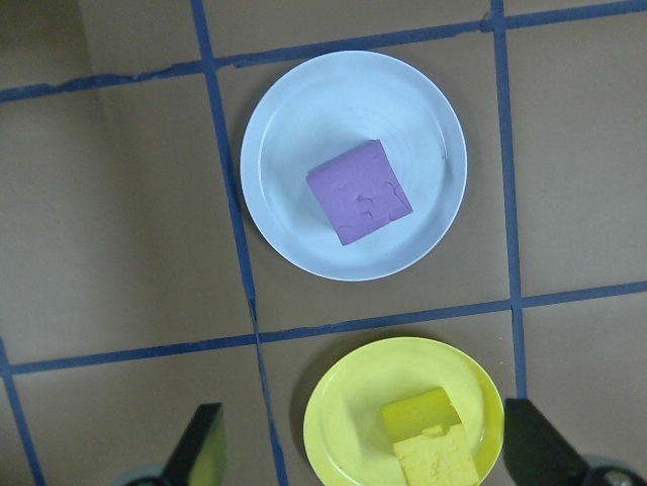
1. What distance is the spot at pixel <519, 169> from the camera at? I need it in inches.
15.8 inches.
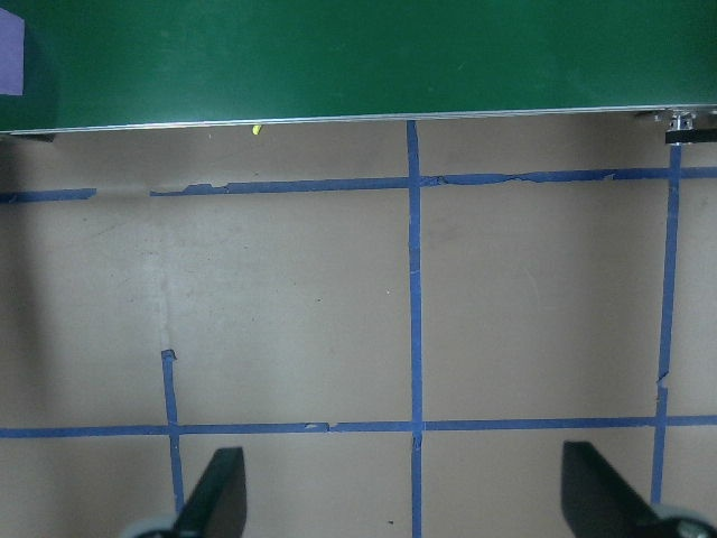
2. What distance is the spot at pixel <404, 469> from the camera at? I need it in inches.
20.7 inches.
